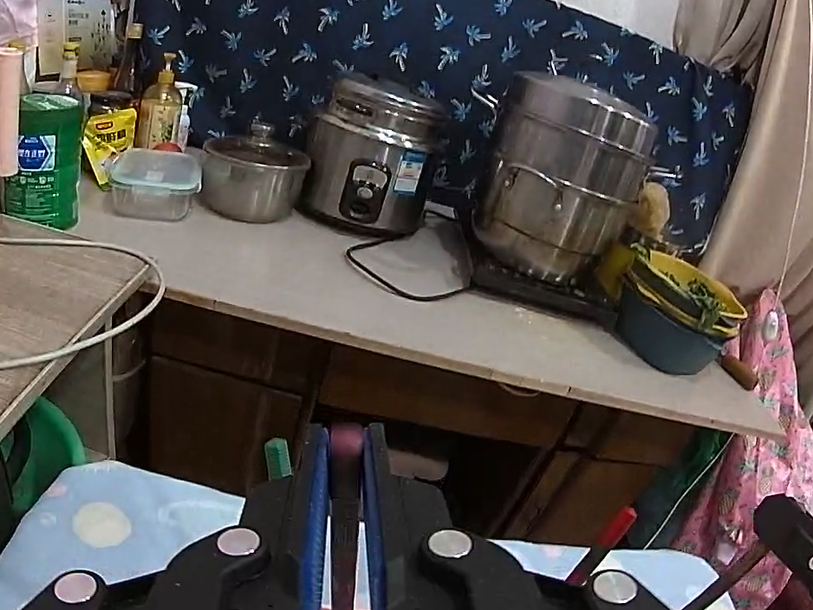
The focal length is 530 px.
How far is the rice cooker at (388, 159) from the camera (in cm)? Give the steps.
Actual size ≈ 22.6 cm
Edges: (308, 139), (433, 170)
Size in the image = √((433 − 308)² + (170 − 139)²) = 129 px
Distance from the camera = focal length × actual size ÷ size in the image = 530 × 22.6 ÷ 129 = 92.9 cm
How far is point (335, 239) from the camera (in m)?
0.91
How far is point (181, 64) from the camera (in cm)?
110.5
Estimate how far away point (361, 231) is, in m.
0.93
